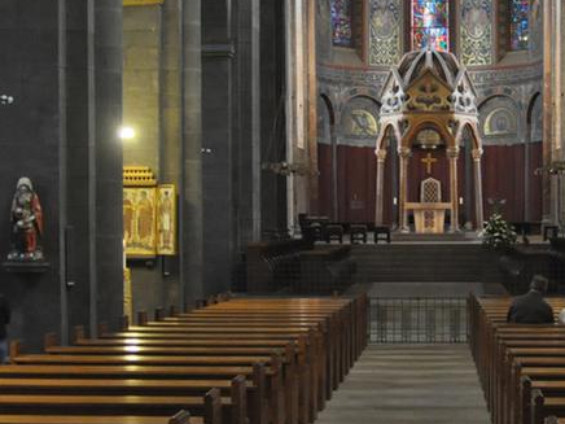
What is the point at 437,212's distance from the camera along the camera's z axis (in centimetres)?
3916

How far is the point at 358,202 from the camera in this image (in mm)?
46566

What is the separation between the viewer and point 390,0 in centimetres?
4747

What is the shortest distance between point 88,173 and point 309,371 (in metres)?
5.16

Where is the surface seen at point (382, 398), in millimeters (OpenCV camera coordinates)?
(1080, 2008, 12968)

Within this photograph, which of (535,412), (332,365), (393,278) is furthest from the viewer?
(393,278)

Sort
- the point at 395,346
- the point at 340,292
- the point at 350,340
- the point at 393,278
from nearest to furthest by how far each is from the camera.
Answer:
the point at 350,340 < the point at 395,346 < the point at 340,292 < the point at 393,278

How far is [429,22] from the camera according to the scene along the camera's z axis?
4750cm

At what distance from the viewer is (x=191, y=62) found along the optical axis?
2093 cm

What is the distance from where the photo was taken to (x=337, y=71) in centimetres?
4672

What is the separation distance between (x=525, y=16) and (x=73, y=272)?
34462 millimetres

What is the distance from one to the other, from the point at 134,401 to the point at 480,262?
24.5 m

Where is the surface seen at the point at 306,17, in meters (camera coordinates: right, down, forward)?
(0.88, -7.06, 43.99)

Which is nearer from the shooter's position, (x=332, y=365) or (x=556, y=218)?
(x=332, y=365)

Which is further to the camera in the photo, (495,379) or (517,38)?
(517,38)

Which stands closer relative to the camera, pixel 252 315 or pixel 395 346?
pixel 252 315

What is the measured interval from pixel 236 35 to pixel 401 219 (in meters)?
15.0

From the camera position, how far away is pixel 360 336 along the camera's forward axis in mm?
18175

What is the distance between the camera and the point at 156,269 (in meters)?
20.4

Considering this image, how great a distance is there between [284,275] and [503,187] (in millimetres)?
21277

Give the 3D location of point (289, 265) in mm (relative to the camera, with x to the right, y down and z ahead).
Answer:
(163, 1183, 26980)

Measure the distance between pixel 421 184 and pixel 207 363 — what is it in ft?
105

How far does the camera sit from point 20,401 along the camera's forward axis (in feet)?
23.3
